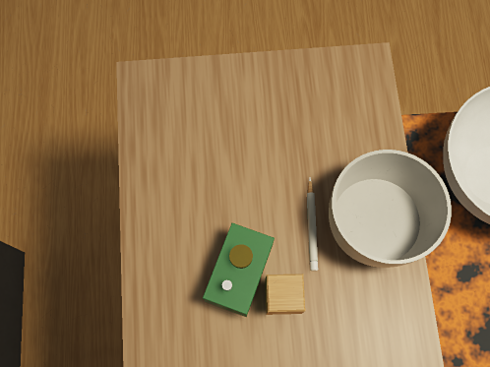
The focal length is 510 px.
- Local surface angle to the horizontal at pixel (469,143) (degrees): 38
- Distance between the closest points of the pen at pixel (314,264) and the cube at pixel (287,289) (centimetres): 1.3
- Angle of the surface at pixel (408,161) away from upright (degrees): 4
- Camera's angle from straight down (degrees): 19
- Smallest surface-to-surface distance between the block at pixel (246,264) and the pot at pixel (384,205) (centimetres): 5.5
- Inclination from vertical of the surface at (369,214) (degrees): 90
